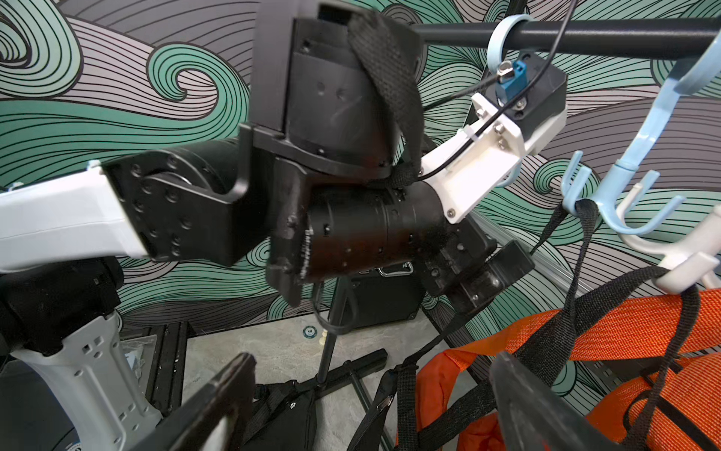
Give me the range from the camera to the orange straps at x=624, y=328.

~18.8cm

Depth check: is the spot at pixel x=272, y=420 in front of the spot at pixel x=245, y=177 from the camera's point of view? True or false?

False

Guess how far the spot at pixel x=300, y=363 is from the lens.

~65.0cm

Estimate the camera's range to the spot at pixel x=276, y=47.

~11.2cm

